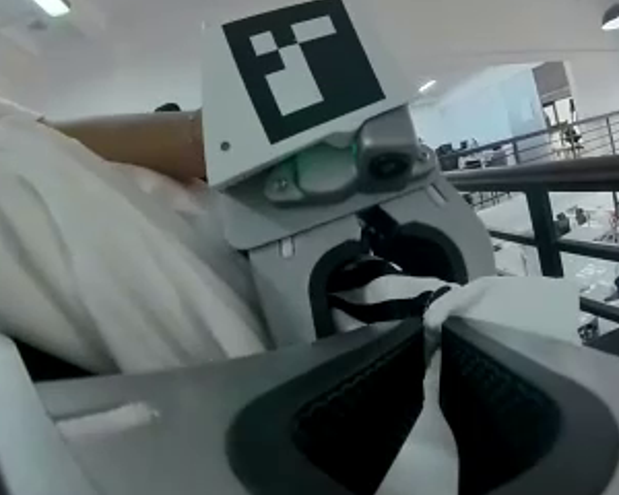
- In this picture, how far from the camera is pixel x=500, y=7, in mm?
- Its depth is about 2886 millimeters.
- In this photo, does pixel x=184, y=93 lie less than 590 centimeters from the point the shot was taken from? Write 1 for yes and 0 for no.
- 1
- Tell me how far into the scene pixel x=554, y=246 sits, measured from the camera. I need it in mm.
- Depth: 684 millimeters.
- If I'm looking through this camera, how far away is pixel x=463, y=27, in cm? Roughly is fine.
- Looks like 308 centimeters.
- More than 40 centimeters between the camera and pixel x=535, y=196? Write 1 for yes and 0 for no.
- 1
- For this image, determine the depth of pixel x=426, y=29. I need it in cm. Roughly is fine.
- It's about 312 centimeters away.
